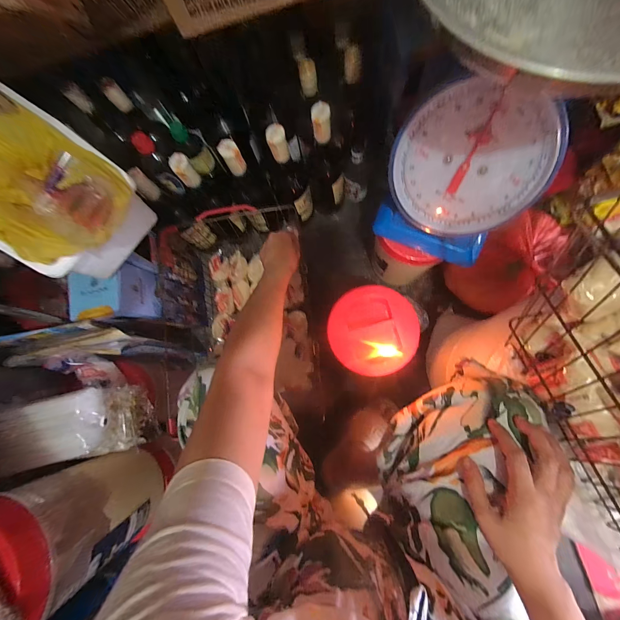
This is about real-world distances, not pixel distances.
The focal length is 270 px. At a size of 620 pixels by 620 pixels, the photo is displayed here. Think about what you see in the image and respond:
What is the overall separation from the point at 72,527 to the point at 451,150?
0.694 metres

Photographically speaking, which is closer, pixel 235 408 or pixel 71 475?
pixel 235 408

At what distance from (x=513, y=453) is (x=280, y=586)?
301mm

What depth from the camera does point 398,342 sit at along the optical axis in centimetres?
48.8

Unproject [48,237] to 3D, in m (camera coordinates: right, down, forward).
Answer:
(-0.342, -0.095, 0.353)

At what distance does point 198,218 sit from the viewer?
63.3cm

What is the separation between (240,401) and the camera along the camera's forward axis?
257 millimetres

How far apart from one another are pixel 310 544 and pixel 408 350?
31.8cm

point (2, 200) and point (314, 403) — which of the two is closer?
point (2, 200)

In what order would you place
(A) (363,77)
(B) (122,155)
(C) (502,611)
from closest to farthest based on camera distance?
1. (C) (502,611)
2. (A) (363,77)
3. (B) (122,155)

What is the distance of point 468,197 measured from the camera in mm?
417

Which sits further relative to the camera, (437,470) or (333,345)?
(333,345)

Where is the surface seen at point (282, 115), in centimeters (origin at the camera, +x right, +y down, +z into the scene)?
(-6.6, -45.8, 63.7)

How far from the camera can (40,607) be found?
274 millimetres

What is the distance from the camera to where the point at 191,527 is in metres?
0.162

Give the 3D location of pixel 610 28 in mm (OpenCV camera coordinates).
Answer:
(263, -247, 237)

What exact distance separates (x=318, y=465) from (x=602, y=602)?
2.291 feet

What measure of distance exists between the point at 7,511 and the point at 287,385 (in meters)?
0.440

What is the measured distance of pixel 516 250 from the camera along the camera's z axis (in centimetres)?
53.4

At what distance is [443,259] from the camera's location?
499 mm

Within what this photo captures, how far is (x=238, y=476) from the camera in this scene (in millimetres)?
202

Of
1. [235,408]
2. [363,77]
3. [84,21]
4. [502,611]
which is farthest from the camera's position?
[363,77]

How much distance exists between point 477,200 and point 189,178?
0.516 m
